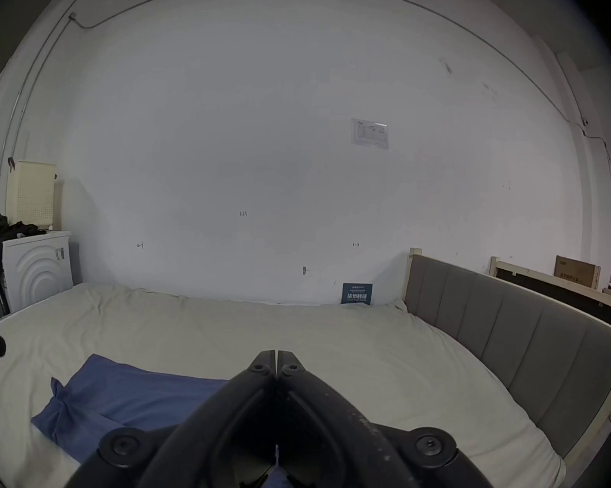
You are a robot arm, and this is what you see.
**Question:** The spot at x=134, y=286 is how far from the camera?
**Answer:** Roughly 105.9 cm

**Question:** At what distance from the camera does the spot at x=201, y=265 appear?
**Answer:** Roughly 110.8 cm

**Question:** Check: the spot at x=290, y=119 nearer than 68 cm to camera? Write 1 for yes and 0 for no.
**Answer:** 0

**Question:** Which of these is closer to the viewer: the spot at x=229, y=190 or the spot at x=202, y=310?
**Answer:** The spot at x=202, y=310

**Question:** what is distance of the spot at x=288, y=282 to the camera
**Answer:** Roughly 116.8 cm

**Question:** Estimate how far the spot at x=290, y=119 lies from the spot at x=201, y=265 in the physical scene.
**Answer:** Roughly 94.0 cm

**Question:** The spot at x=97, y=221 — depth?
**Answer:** Roughly 100.7 cm

